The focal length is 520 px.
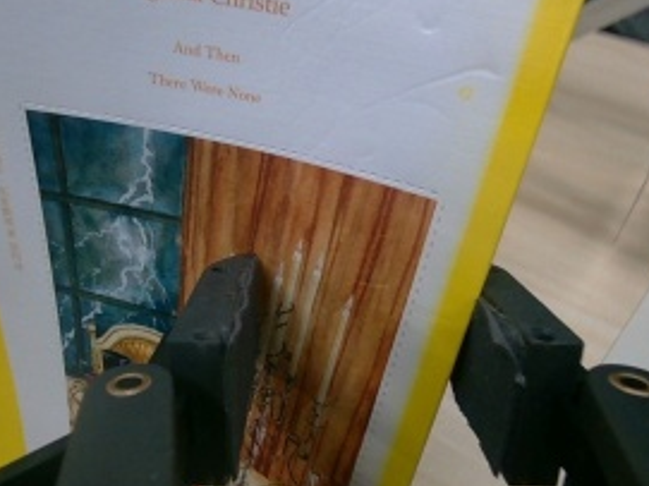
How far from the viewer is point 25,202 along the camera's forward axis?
0.096 m

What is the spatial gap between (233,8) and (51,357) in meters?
0.104

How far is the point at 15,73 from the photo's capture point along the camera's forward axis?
8.4 cm

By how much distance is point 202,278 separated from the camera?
0.083m

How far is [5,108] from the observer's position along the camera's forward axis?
0.088m

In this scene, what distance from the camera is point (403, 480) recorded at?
0.098 metres

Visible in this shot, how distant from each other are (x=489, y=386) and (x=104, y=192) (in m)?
0.074

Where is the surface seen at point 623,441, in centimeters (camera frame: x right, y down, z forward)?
(3.2, 2.1, 5.5)

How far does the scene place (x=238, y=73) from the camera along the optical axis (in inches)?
3.01

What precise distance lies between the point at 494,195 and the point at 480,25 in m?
0.022

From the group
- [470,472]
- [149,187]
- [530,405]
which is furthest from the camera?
[470,472]

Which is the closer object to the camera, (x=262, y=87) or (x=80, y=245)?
(x=262, y=87)

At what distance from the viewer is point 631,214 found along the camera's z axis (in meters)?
0.290

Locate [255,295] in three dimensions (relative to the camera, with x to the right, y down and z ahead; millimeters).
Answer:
(-11, 9, 85)

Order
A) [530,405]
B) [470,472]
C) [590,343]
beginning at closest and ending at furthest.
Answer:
1. [530,405]
2. [470,472]
3. [590,343]

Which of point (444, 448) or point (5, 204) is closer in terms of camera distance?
point (5, 204)

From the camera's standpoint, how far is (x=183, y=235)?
92 mm

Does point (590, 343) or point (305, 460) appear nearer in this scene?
point (305, 460)

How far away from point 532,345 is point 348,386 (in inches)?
1.37

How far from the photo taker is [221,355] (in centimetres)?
6.6

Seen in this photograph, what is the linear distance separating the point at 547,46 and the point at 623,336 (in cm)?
22.1

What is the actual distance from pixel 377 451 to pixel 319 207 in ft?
0.156

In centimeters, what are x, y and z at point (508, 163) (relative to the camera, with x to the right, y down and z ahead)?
(2.5, -1.1, 7.2)
